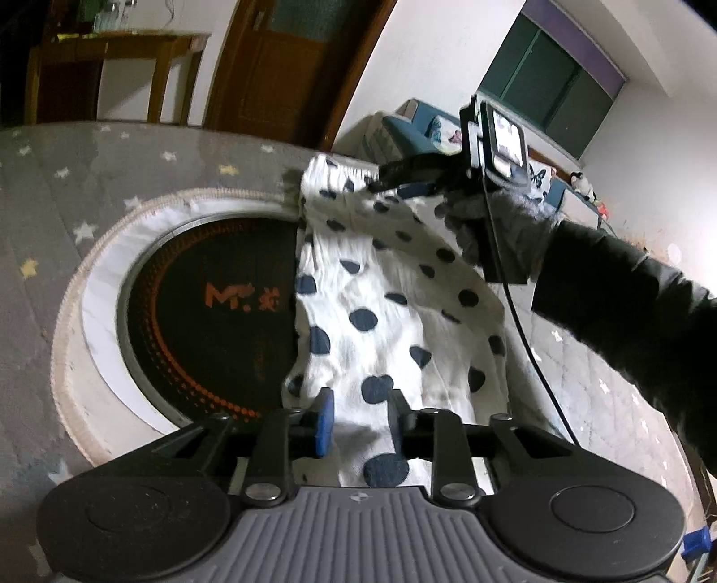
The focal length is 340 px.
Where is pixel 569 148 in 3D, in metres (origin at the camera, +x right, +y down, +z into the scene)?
(2.382, -1.906, 2.906)

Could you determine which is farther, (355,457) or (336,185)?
(336,185)

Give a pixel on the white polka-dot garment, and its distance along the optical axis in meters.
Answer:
(381,304), 0.264 meters

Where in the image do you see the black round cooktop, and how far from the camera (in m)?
(210,304), 0.214 m

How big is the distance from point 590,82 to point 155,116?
12.918 feet

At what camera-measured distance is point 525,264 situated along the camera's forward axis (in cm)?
28.6

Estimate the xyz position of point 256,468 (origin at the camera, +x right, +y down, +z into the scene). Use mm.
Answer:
(-24, 35, 68)

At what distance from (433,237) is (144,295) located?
0.301 m

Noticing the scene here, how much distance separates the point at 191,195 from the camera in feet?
0.939

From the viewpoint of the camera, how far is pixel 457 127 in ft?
6.135

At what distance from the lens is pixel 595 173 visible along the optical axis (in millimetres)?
2828

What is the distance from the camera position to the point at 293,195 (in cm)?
35.4

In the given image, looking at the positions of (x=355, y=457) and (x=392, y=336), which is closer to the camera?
(x=355, y=457)

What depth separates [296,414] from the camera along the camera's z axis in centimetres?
10.1

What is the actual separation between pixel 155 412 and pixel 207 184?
254 millimetres

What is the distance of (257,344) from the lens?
0.685ft

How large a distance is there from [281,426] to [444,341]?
193 mm

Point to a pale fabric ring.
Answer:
(89, 288)

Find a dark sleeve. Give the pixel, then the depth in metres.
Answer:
(627, 304), 0.223 metres

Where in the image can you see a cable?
(524, 341)

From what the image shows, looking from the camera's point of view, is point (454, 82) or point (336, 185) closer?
point (336, 185)

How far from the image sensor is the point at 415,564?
4.1 cm
